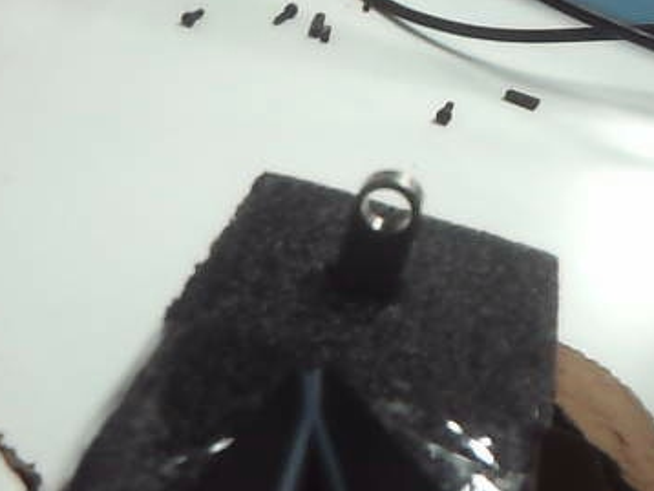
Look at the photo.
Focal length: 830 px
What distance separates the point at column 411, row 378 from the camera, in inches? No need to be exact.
6 inches

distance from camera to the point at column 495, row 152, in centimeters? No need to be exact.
27 centimeters

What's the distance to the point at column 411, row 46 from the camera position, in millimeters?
317 millimeters

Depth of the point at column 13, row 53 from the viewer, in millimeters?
273 millimeters

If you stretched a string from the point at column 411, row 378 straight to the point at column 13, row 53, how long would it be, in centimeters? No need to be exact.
20 centimeters

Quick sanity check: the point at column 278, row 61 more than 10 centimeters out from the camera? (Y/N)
Y

